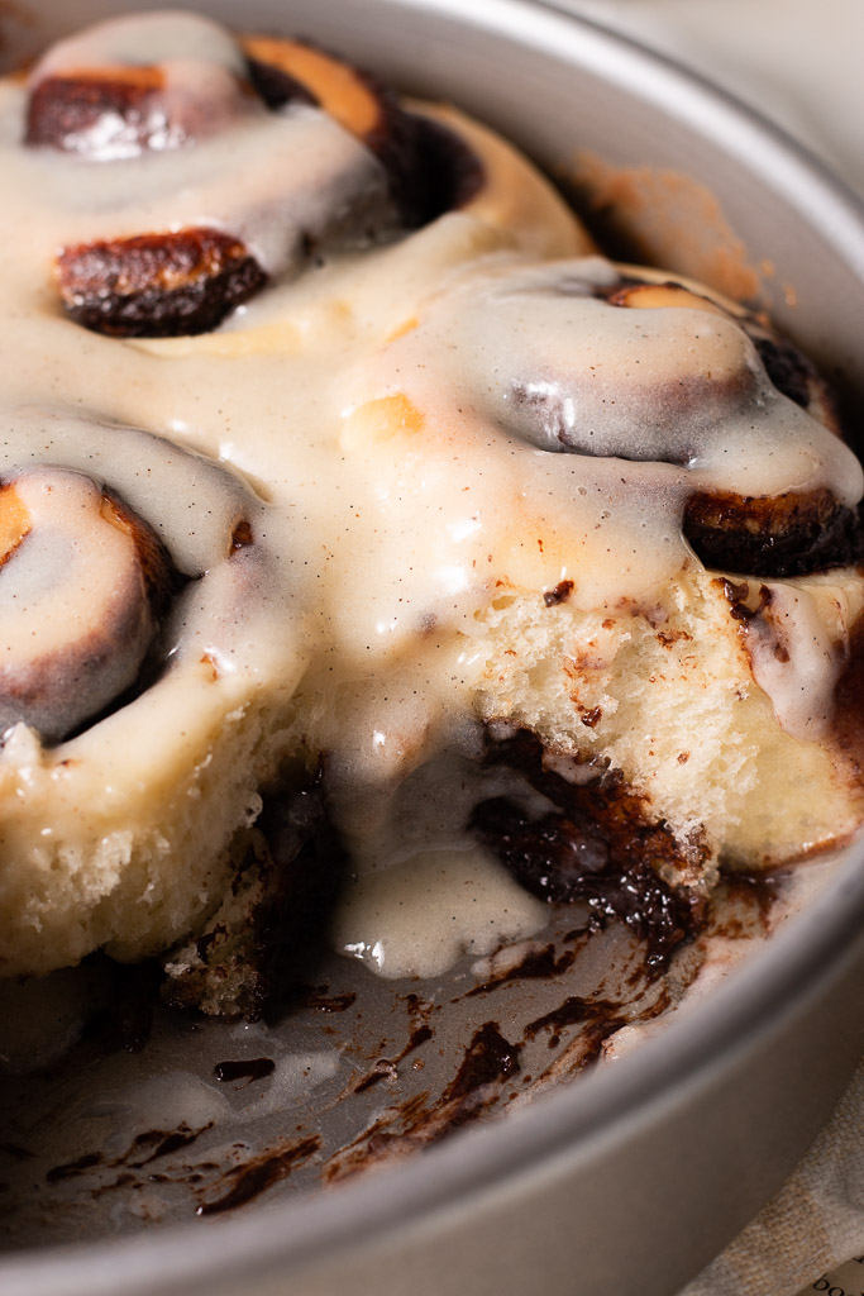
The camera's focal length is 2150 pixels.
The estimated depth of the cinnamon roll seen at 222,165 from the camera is 34.4 cm.
